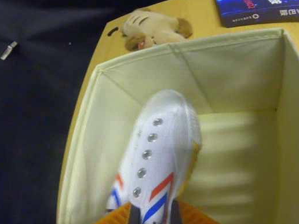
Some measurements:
Are the camera and the plush toy @ <154, 27> separated by more than 20 cm? Yes or no? Answer: yes
Need depth of point <205, 32> from the camera. I need it in centimeters. Leave out the unit. Answer: 39.3
Report the depth value at point <206, 194>. I need it in centimeters. Leave out the unit. Answer: 24.2
Please tell me whether point <180, 75> or point <243, 117> is farther from the camera. Answer: point <243, 117>
How far is point <161, 204> from where the picture was taken? I need it in centimeters. Leave out the unit. Answer: 11.8
From this vantage point, how far off is point <223, 5>? I need it in centimeters. Leave out the unit. Answer: 35.4
